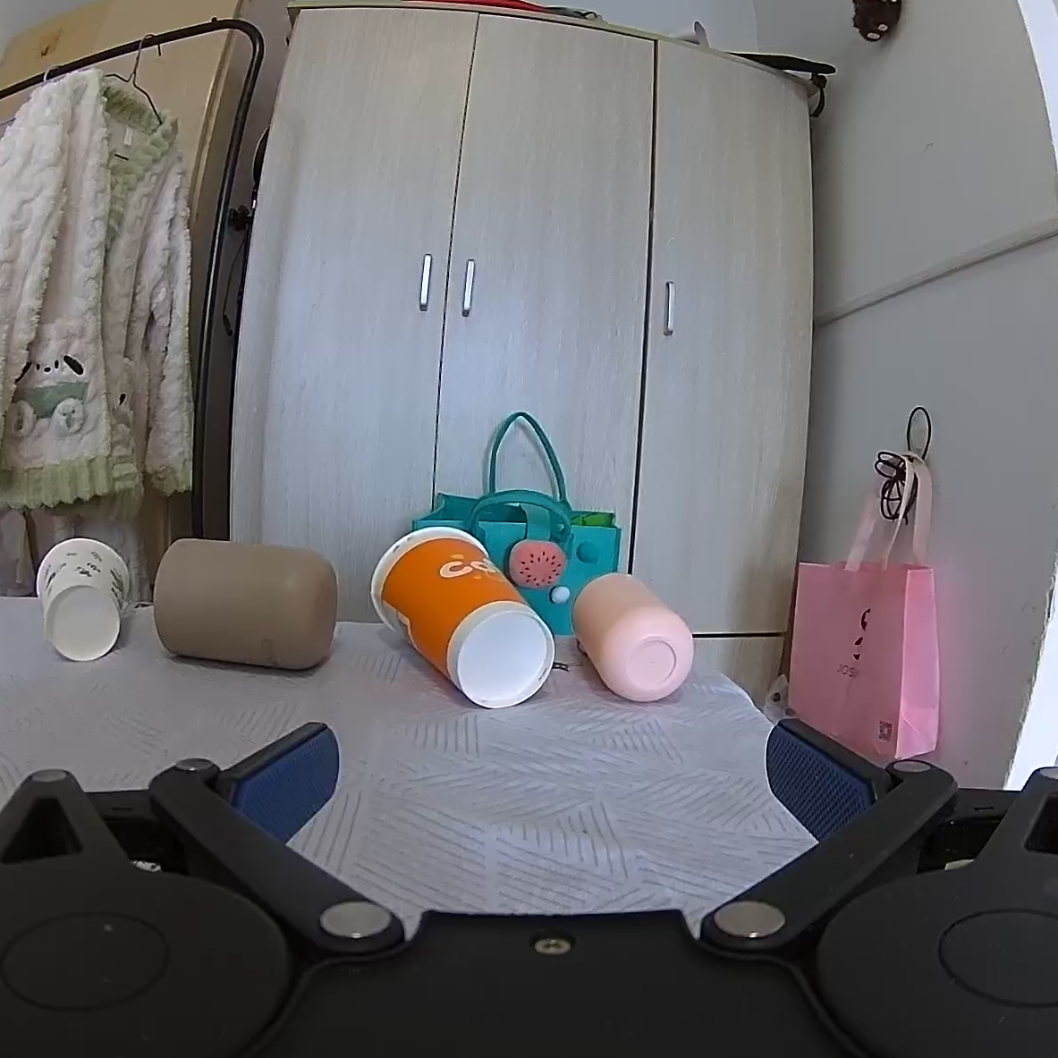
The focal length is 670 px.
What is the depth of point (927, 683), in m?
0.790
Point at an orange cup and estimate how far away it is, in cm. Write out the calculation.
Position in the image: (440, 593)
Endpoints: (427, 659), (503, 575)
Size in the image = sqrt((503 - 427)^2 + (659 - 575)^2) = 113 px
Actual size: about 6.6 cm
Distance from the camera = focal length * actual size / size in the image = 670 * 6.6 / 113 = 39.1 cm
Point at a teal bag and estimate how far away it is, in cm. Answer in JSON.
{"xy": [499, 520], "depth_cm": 101.2}
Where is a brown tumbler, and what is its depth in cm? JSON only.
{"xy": [226, 601], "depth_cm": 36.2}
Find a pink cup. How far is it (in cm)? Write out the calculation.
Position in the image: (639, 646)
Endpoints: (597, 671), (663, 604)
Size in the image = sqrt((663 - 597)^2 + (671 - 604)^2) = 94 px
Actual size: about 5.6 cm
Distance from the camera = focal length * actual size / size in the image = 670 * 5.6 / 94 = 39.9 cm
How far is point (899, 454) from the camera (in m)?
0.882
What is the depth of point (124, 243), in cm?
75.3
